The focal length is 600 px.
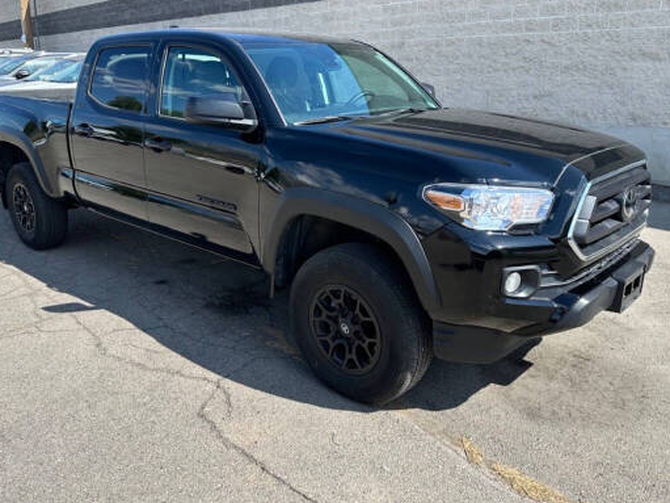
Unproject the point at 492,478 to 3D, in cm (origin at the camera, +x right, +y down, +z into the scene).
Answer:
(67, 96, 260)

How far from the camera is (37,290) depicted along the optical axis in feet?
14.8

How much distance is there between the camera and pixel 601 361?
361 centimetres

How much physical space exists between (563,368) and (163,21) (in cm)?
1695

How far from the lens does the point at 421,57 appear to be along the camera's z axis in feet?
34.1

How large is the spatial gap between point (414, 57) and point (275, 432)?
890 cm

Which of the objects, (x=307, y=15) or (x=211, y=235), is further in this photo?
(x=307, y=15)

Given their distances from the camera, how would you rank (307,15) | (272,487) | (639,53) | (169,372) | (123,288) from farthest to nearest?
(307,15) → (639,53) → (123,288) → (169,372) → (272,487)

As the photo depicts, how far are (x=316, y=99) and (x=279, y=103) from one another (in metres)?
0.29

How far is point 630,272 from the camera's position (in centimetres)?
297

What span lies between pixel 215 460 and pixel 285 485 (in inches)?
13.6

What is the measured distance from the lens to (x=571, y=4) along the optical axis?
27.6 feet

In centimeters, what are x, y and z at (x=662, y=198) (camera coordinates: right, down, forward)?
(427, -69, 787)

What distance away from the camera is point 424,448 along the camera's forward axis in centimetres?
278

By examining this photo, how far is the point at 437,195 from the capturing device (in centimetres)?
260

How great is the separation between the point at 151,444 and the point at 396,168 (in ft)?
5.47

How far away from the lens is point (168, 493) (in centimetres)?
245

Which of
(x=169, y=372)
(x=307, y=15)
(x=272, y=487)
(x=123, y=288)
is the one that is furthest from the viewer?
(x=307, y=15)

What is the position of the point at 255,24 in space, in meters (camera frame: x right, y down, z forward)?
(-1.85, -5.26, 13.76)

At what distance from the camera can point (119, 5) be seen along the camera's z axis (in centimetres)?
1953

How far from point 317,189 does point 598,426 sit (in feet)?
5.87

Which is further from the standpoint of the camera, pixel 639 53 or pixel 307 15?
pixel 307 15
